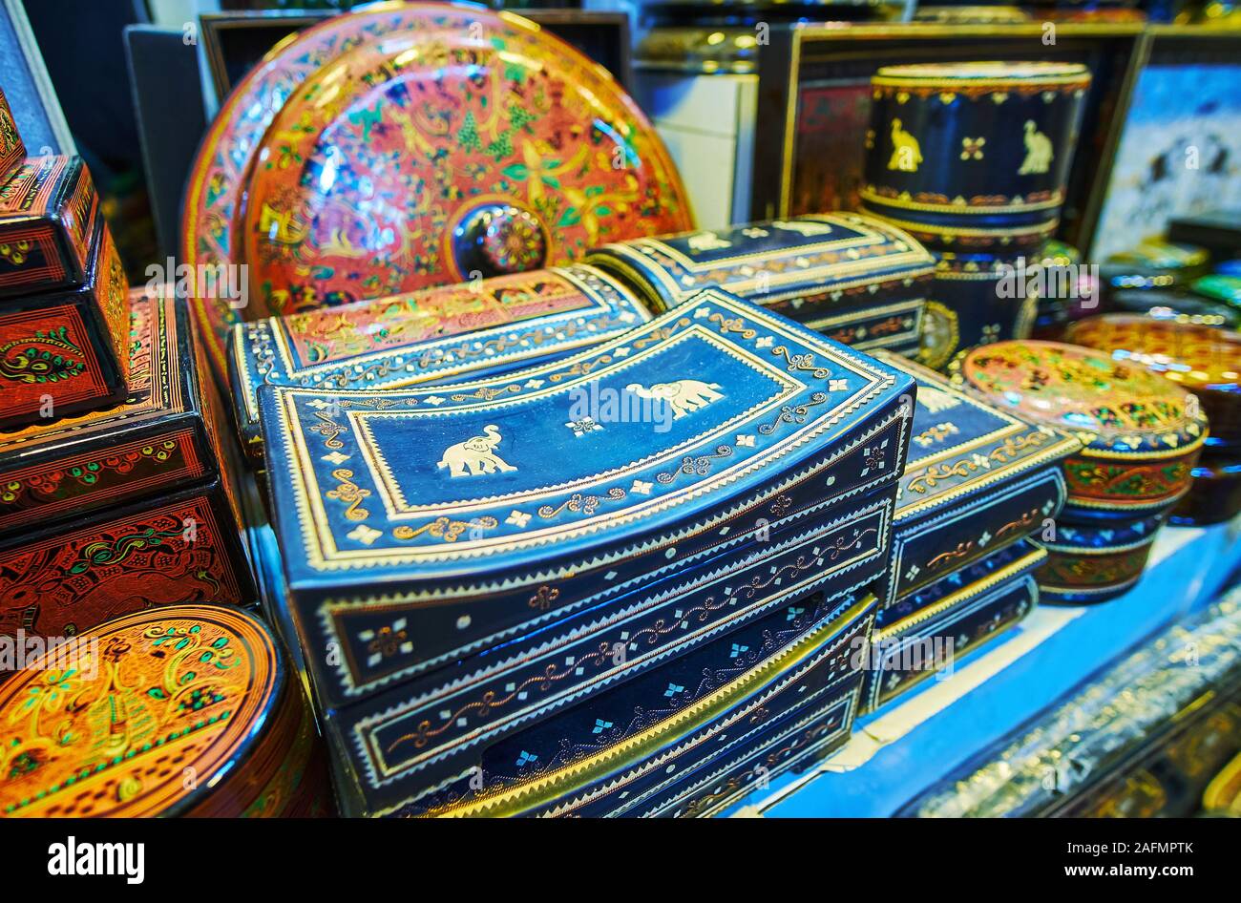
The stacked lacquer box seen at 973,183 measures 0.135 meters across.
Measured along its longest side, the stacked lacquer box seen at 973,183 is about 0.190 meters.
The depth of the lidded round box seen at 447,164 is 0.511 meters.
